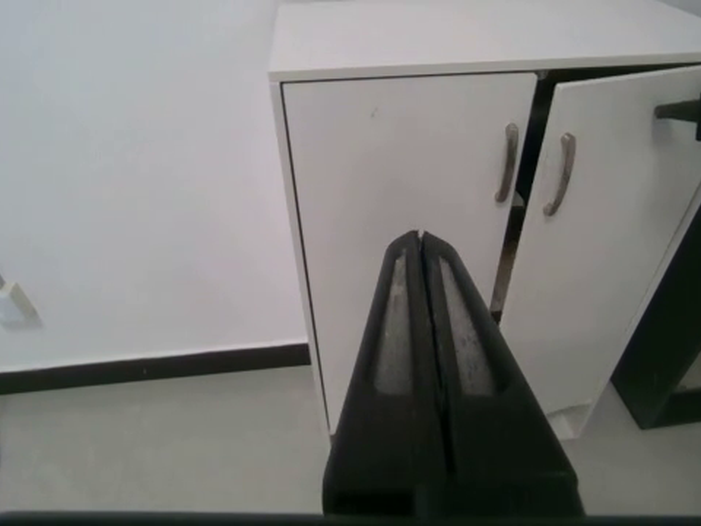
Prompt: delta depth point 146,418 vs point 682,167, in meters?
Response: 0.498 m

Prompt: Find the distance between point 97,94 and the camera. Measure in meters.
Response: 0.699 m

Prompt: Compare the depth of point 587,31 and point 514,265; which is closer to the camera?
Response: point 587,31

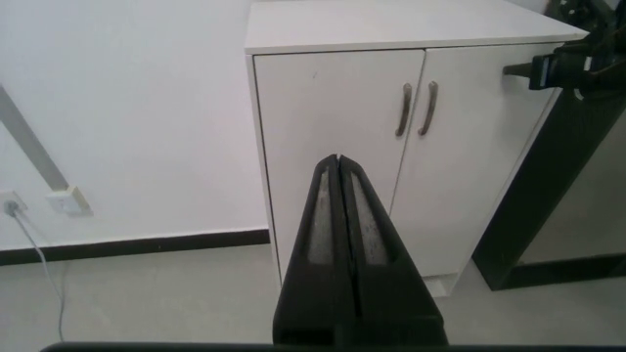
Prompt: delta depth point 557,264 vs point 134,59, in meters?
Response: 0.252 m

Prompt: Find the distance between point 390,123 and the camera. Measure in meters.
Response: 0.514 m

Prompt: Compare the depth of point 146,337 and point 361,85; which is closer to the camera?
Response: point 361,85

